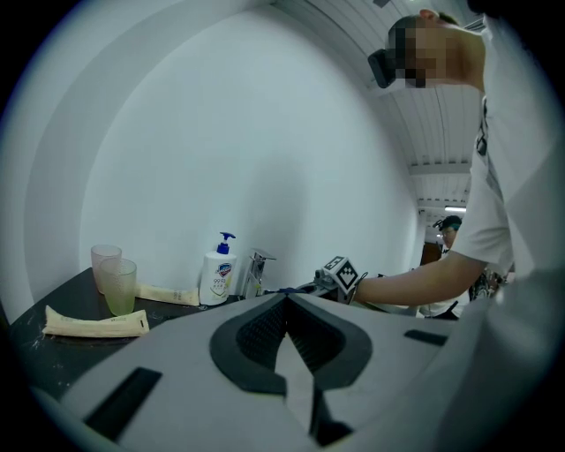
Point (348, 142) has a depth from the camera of 26.6 inches.
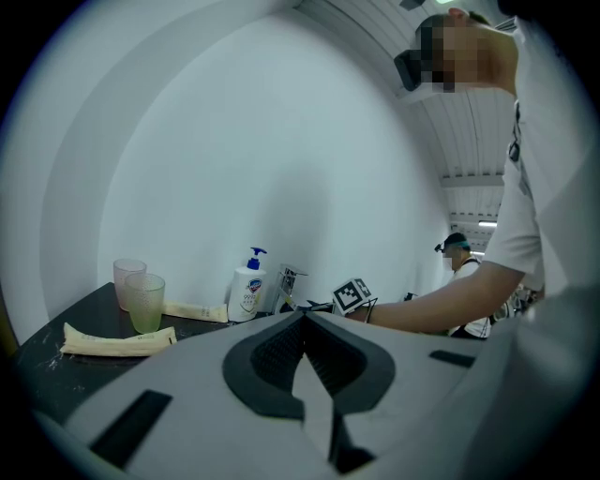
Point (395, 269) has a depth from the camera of 33.4 inches.
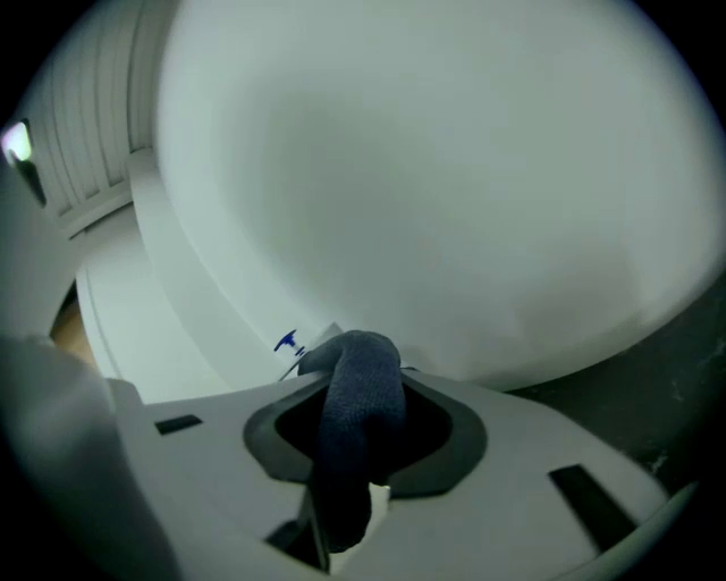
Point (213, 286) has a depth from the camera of 22.4 inches.
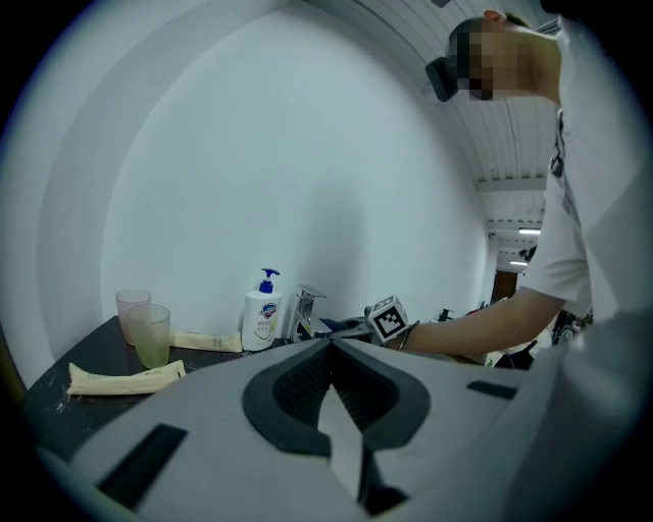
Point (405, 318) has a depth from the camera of 11.2 inches.
